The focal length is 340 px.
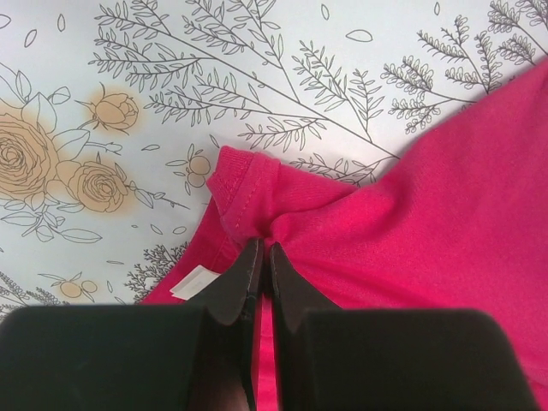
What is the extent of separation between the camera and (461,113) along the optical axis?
15.6cm

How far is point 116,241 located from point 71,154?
0.049 m

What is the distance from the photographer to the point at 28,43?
14.0 cm

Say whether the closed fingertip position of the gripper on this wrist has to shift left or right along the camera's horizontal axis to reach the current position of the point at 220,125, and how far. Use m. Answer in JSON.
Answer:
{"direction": "left", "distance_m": 0.020}

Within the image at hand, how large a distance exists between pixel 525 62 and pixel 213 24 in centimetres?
14.0

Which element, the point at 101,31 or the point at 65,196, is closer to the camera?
the point at 101,31

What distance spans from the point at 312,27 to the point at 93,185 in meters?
0.127

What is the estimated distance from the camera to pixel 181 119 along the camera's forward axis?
155 millimetres

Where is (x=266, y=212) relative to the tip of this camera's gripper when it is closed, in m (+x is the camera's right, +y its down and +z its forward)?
(0.001, -0.016, 0.009)

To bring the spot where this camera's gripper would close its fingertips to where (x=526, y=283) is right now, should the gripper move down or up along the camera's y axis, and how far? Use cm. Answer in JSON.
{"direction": "down", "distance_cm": 2.2}

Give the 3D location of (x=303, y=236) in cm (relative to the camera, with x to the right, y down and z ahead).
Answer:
(1.7, 1.3, 15.8)

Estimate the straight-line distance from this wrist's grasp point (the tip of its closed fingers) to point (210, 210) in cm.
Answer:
3.9

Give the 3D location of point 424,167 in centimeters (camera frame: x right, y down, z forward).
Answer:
(7.3, -1.9, 15.6)

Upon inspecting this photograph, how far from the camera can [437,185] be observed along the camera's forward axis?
157mm

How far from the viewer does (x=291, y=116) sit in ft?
0.512

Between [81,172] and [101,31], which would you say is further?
[81,172]

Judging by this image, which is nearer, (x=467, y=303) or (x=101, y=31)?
(x=101, y=31)

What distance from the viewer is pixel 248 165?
152 mm

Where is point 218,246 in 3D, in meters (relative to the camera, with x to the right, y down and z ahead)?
(-0.025, 0.019, 0.172)

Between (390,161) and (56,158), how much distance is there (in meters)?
0.162

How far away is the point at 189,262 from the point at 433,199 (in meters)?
0.126

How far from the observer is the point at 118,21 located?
0.454 feet

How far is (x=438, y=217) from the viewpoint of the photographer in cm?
16.1

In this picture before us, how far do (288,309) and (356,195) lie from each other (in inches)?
3.84

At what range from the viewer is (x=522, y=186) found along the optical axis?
0.163 meters
